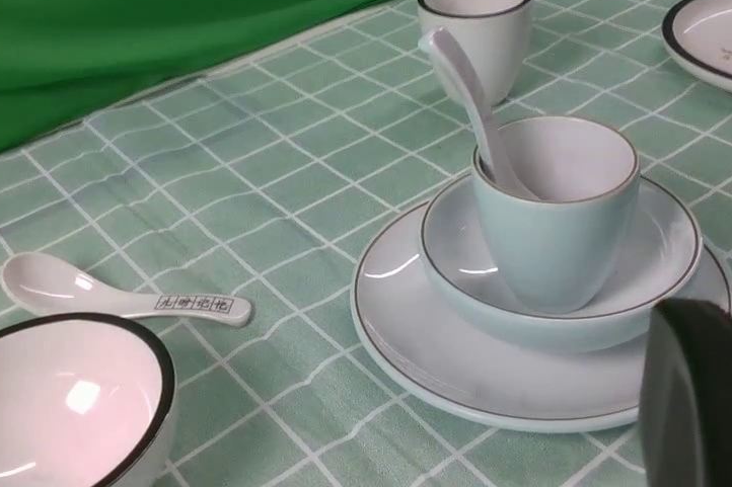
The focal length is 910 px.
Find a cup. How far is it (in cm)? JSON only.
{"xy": [556, 235], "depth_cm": 39.3}
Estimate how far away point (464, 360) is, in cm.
41.5
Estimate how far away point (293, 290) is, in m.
0.483
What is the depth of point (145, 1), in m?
0.691
